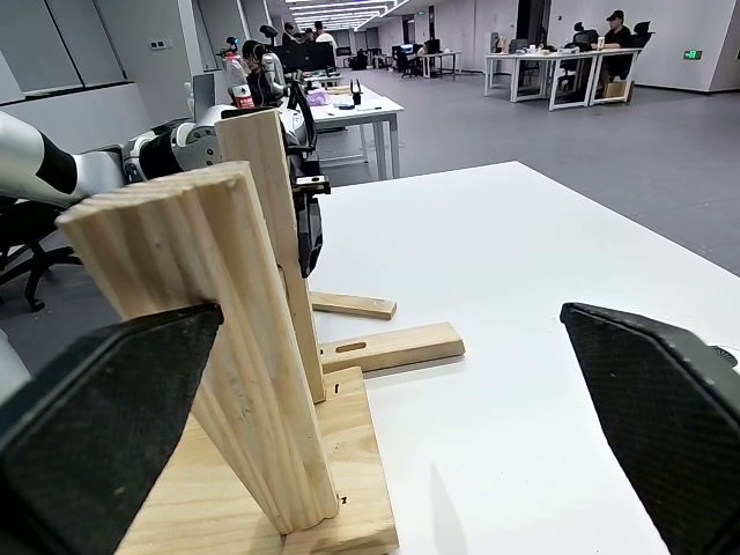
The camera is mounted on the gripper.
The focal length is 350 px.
(1) From the camera's point of view, which is nearer: the spot at 519,361 or the spot at 345,474? Reply in plain English.
Solution: Pretty sure it's the spot at 345,474.
(2) From the camera's point of view, which is nearer: the spot at 444,452 or the spot at 141,297? Reply in plain English.
Solution: Pretty sure it's the spot at 141,297.
(3) From the camera's point of view, which is nearer: the spot at 720,313 or the spot at 577,500? Reply in plain English.
Solution: Pretty sure it's the spot at 577,500.
(4) How far is the spot at 131,141 from where the picture was taken? I need it in cm. A rough figure will do. Reply in plain English.
Solution: 39 cm from the camera.
